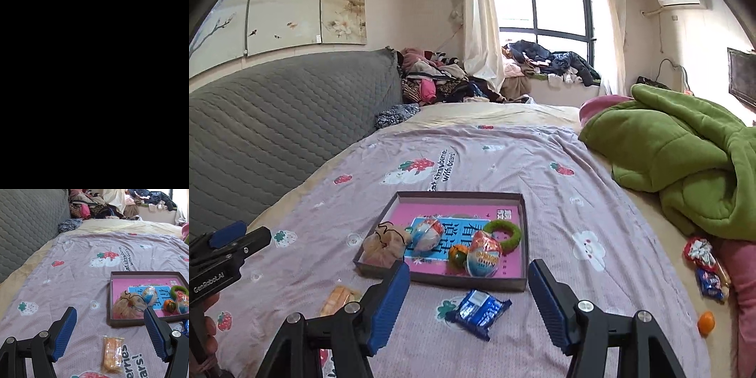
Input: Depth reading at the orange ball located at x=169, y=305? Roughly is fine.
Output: approx. 318 mm
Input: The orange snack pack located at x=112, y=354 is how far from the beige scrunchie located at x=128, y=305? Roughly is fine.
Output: approx. 143 mm
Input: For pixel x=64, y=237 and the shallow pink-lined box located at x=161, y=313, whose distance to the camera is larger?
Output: pixel x=64, y=237
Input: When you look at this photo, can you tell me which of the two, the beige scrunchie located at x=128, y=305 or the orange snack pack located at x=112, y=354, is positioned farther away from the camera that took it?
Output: the beige scrunchie
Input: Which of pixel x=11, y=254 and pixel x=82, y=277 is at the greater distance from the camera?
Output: pixel x=11, y=254
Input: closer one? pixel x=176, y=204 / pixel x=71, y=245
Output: pixel x=71, y=245
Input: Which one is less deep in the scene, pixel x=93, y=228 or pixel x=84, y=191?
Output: pixel x=93, y=228
